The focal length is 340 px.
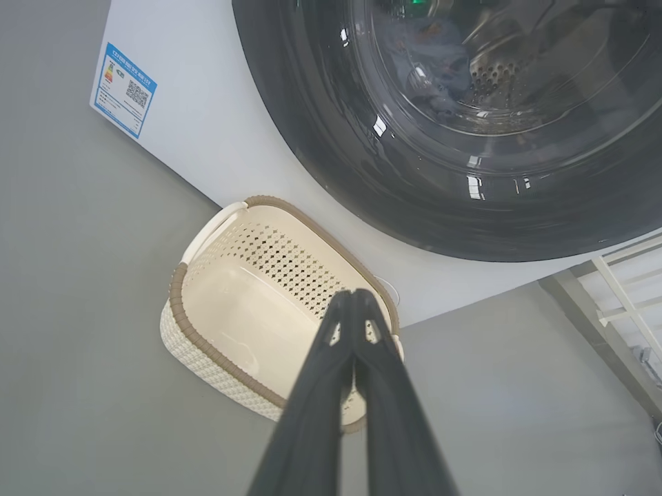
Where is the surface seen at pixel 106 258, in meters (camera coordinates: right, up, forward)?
(-0.261, -0.013, 0.410)

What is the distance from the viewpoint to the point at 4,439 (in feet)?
0.975

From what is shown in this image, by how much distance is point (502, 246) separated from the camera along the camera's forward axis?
0.346 m

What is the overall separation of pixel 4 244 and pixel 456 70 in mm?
536

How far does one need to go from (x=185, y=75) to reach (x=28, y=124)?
214 millimetres

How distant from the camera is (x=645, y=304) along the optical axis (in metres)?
1.217

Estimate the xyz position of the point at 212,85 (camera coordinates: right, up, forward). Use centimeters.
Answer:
(-12.9, 17.9, 37.3)

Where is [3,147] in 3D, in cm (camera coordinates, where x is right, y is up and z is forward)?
(-37.1, 11.4, 39.0)

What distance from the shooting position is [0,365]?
1.041 feet

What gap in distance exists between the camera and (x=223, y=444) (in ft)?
1.292

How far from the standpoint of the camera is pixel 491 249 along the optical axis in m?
0.351

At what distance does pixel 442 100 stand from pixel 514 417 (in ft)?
2.485

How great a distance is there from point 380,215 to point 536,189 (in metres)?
0.161

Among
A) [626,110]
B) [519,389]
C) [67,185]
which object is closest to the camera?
[626,110]

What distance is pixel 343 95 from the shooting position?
32.7cm

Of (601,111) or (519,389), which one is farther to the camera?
(519,389)

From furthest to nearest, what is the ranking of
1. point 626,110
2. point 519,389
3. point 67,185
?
point 519,389
point 67,185
point 626,110

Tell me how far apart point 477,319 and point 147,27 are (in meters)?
0.864

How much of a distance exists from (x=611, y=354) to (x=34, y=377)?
1832mm

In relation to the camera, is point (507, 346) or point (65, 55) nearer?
point (65, 55)

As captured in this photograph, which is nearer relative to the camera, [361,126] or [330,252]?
[361,126]

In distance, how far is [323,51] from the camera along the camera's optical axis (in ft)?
0.990

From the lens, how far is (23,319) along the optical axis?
34.2 cm
